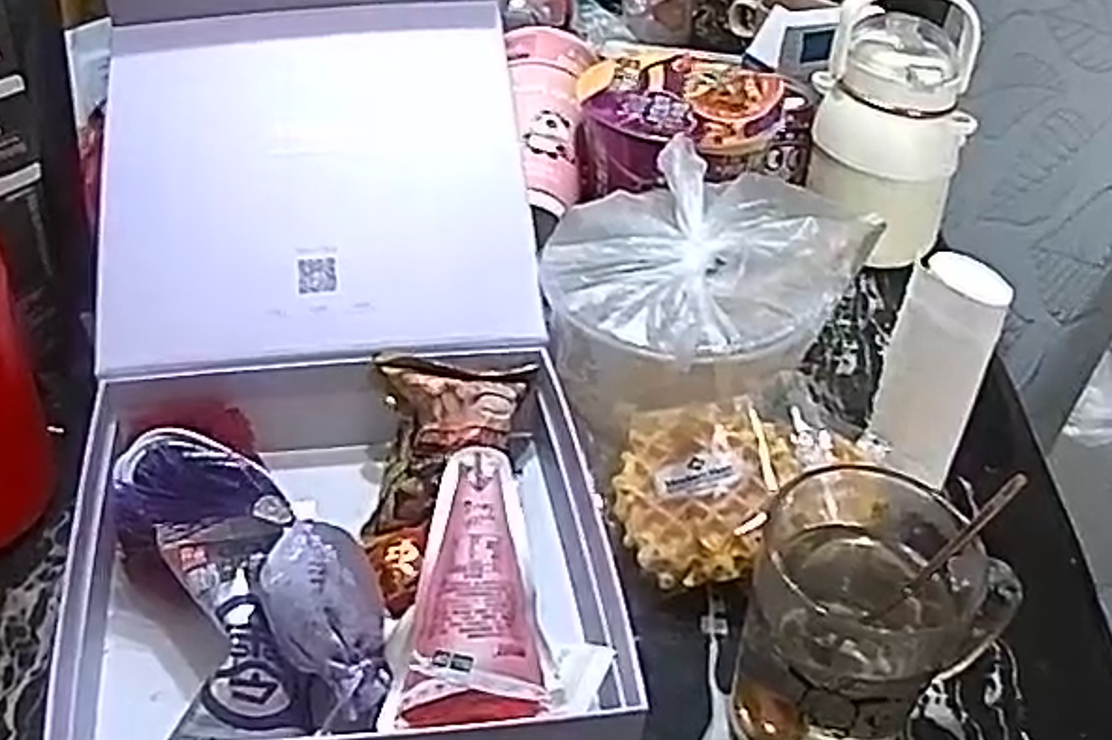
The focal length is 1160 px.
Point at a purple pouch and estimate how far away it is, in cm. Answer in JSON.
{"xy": [314, 616], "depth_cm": 43.6}
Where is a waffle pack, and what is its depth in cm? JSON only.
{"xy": [699, 494], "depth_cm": 51.0}
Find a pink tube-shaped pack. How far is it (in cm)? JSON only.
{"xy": [483, 598], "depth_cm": 46.7}
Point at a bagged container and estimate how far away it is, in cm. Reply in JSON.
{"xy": [699, 307], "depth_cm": 52.6}
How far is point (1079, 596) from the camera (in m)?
0.52
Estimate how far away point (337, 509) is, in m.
0.56
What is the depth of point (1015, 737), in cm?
45.7
